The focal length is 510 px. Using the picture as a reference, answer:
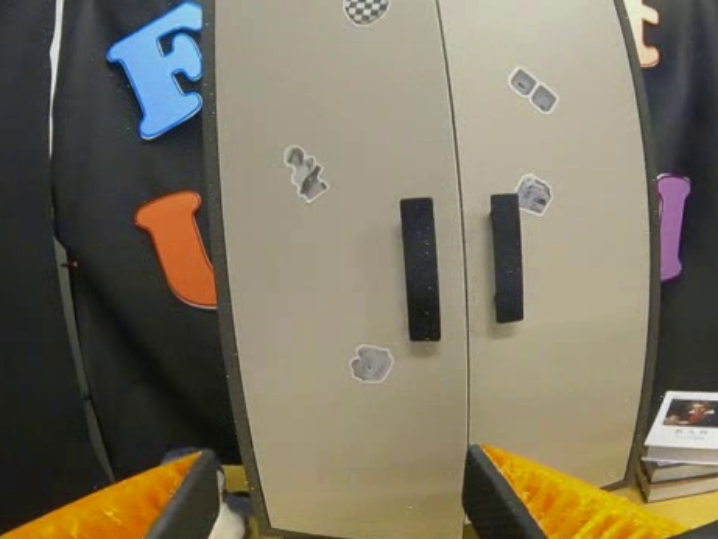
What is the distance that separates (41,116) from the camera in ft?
3.12

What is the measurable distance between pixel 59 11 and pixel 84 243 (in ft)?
2.40

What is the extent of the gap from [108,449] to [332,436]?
3.274ft

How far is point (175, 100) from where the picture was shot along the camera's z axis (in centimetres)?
111.2

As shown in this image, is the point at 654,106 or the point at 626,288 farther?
the point at 654,106

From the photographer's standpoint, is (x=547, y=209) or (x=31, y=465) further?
(x=31, y=465)

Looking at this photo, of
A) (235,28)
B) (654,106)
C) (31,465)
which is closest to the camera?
(235,28)

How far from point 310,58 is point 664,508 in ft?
3.21

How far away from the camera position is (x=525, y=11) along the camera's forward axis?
47.8 cm

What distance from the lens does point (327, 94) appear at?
1.533 ft

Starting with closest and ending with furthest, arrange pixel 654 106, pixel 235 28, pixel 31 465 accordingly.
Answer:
pixel 235 28 < pixel 31 465 < pixel 654 106

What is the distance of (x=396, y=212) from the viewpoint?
0.47 m

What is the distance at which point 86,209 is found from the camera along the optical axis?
110.2 cm

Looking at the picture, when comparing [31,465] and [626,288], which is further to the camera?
[31,465]

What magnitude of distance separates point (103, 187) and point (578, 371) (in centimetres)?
112.2

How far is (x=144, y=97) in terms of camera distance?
1.10 m

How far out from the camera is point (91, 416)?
1.14 m

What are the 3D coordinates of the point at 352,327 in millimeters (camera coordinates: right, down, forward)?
(-6, 66, 489)

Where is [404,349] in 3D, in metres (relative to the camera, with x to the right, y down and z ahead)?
(0.045, 0.091, 0.488)

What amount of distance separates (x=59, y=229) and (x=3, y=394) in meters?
0.50

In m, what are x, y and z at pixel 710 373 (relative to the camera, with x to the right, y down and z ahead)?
(1.008, 0.356, 1.146)

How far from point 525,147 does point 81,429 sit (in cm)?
119.3

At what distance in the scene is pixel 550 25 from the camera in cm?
48.4
